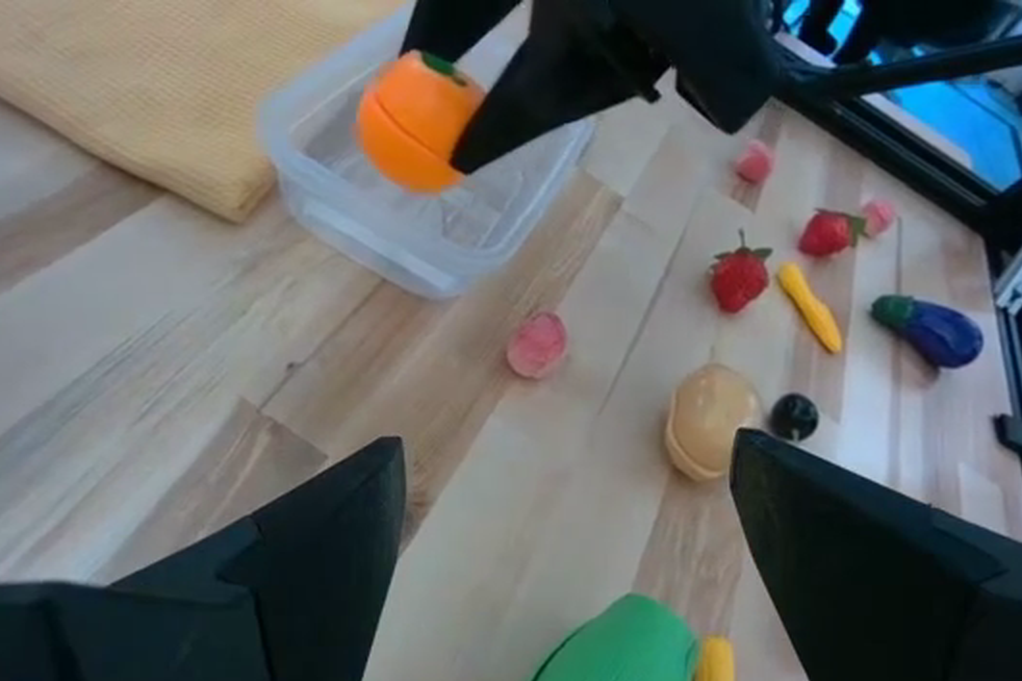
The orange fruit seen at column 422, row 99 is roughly four centimetres across.
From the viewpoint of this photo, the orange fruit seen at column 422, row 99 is twenty-three centimetres away.
